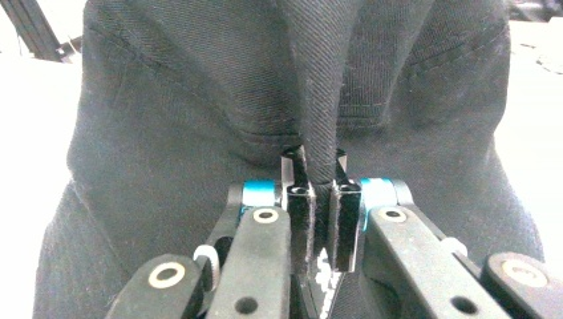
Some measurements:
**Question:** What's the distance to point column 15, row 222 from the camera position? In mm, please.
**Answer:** approx. 191mm

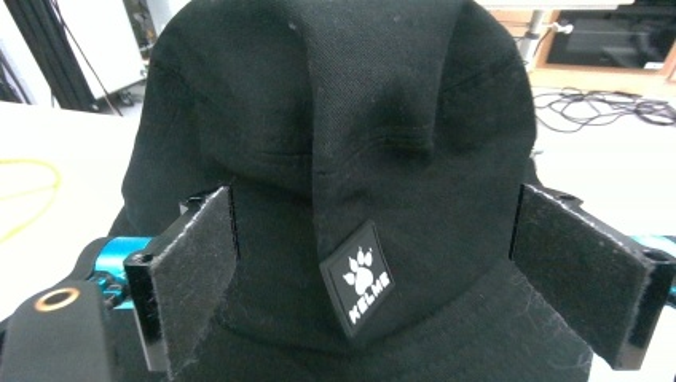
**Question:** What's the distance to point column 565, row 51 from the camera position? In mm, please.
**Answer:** approx. 2041mm

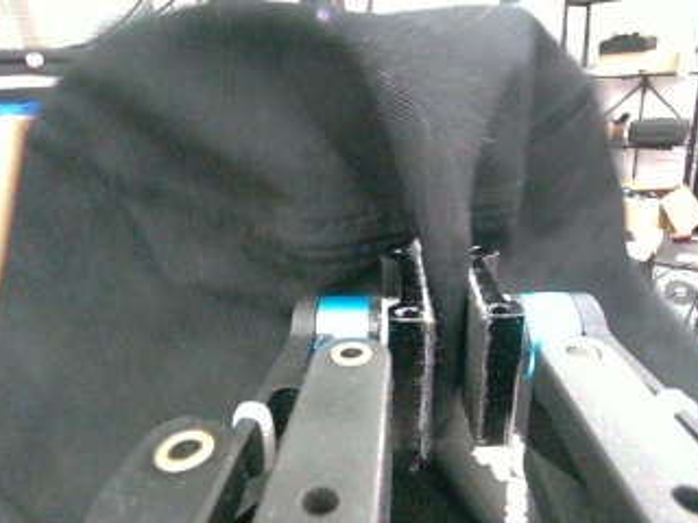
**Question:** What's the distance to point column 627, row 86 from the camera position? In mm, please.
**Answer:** approx. 2619mm

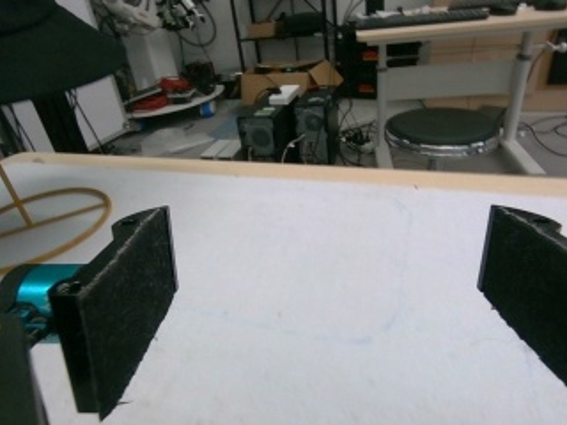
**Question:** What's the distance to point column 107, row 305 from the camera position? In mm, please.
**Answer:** approx. 70mm

